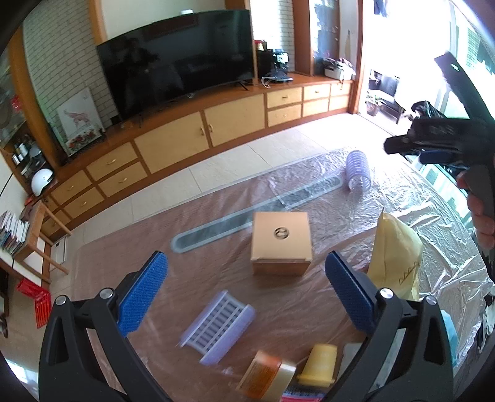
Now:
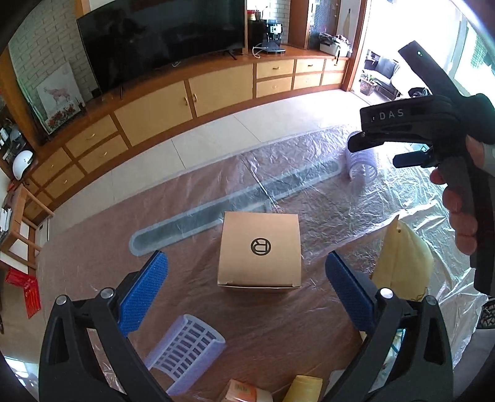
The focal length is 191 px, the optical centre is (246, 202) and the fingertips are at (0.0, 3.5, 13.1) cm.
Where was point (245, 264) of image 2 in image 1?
[270, 246]
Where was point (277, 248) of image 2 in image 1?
[294, 234]
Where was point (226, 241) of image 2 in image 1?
[257, 231]
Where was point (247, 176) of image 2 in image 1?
[267, 191]
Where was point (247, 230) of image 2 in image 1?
[271, 224]
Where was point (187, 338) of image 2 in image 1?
[221, 314]
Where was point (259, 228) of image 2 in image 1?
[279, 222]
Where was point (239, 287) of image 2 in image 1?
[267, 262]
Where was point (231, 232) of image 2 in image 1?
[259, 225]
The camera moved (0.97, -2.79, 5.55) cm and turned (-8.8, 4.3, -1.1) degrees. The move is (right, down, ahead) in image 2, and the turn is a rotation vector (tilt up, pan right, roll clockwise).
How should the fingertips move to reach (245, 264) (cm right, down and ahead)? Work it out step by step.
Same point in image 1: (270, 246)
Lens distortion: small
Without the rotation = (270, 246) rotated by (8.8, -4.3, 1.1) degrees = (255, 216)
Parallax in y = 216 − 264 = -48 px
Pixels from centre = 216 − 202 = 14 px
Depth = (focal length × move down − pixels from centre × move ahead) / parallax = (191 × (-2.79) − 14 × 5.55) / (-48) = (-532.89 − 77.7) / (-48) = -610.59 / (-48) = 12.7 cm
Right of the camera ≈ 0.0 cm
Down from the camera ≈ 4.3 cm
From the fingertips = (right, down, depth) − fingertips = (0.0, 4.3, 12.7) − (0.0, 3.5, 13.1) = (0.0, 0.8, -0.4) cm
Between the fingers? yes
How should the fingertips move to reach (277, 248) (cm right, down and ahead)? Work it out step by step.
Same point in image 1: (294, 234)
Lens distortion: small
Without the rotation = (294, 234) rotated by (8.8, -4.3, 1.1) degrees = (278, 205)
Parallax in y = 205 − 248 = -43 px
Pixels from centre = 205 − 202 = 3 px
Depth = (focal length × move down − pixels from centre × move ahead) / parallax = (191 × (-2.79) − 3 × 5.55) / (-43) = (-532.89 − 16.65) / (-43) = -549.54 / (-43) = 12.8 cm
Right of the camera = (x − centre x) × depth / focal length = (277 − 246) × 12.8 / 191 = 2.1 cm
Down from the camera = (y − centre y) × depth / focal length = (248 − 202) × 12.8 / 191 = 3.1 cm
From the fingertips = (right, down, depth) − fingertips = (2.1, 3.1, 12.8) − (0.0, 3.5, 13.1) = (2.1, -0.4, -0.3) cm
Between the fingers? maybe
